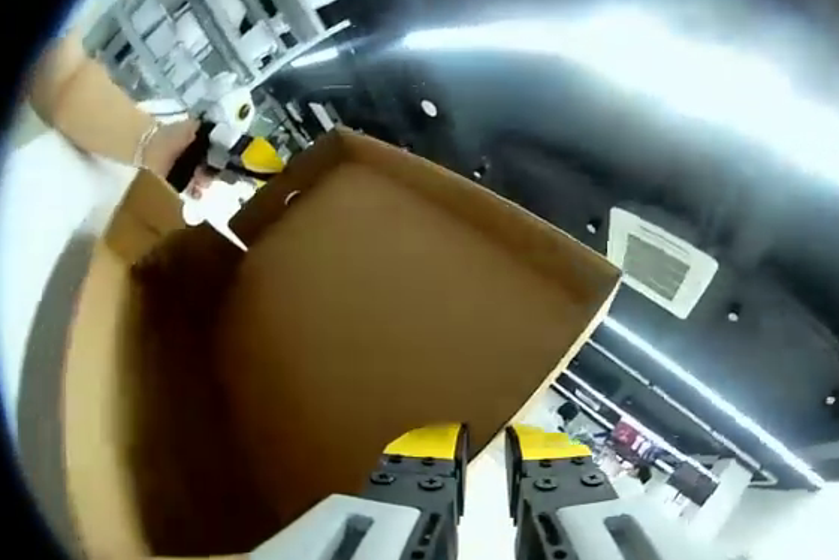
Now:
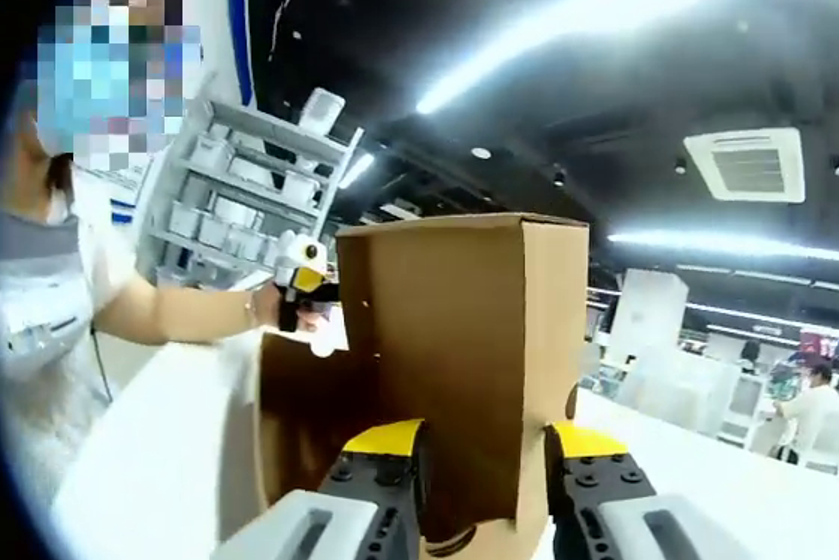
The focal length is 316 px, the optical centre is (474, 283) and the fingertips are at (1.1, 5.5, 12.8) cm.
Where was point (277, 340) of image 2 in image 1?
[153, 188]
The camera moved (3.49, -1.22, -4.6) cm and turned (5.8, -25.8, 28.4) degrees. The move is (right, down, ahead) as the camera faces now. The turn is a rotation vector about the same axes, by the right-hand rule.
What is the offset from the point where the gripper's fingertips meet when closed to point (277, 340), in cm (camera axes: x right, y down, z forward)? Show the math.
In image 1: (153, 188)
Lens distortion: too large to triangulate
Depth by eye: about 27.8 cm
Right of the camera: about -20.5 cm
Down from the camera: about 5.9 cm
From the fingertips = (right, down, depth) - fingertips = (-20.5, 5.9, 27.8) - (1.1, 5.5, 12.8) = (-21.6, 0.4, 15.0) cm
Between the fingers? no
